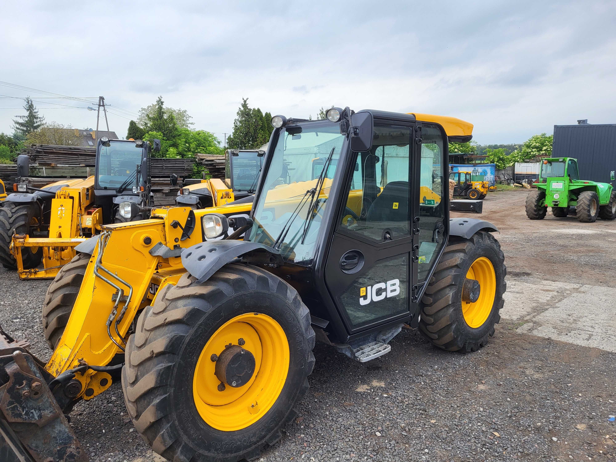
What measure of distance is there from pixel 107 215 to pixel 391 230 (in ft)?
22.3

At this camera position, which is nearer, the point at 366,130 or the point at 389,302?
the point at 366,130

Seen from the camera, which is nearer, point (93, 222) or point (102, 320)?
point (102, 320)

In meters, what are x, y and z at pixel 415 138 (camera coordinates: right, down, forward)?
(0.87, -0.74, 3.58)

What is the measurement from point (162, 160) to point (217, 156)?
2.49m

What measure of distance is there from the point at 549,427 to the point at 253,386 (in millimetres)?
2047

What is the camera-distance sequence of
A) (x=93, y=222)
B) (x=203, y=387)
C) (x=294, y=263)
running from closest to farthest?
(x=203, y=387), (x=294, y=263), (x=93, y=222)

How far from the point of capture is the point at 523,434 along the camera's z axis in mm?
2979

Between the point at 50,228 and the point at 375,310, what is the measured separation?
256 inches

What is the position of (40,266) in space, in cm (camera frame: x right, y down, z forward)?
(-485, 64, 805)

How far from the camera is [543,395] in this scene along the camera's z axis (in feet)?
11.4

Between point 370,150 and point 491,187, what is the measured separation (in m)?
32.1

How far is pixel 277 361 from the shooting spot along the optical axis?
2.86 m

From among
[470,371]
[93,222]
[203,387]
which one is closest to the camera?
[203,387]

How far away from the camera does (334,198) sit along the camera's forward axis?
3.07m

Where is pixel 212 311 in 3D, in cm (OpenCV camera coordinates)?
(-54, 45, 248)

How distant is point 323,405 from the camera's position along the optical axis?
329 cm

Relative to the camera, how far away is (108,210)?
857cm

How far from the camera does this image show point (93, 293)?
2904 mm

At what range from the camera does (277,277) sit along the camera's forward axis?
9.39ft

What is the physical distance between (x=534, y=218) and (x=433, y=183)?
48.3ft

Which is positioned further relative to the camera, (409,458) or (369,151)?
(369,151)

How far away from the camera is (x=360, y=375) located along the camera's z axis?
147 inches
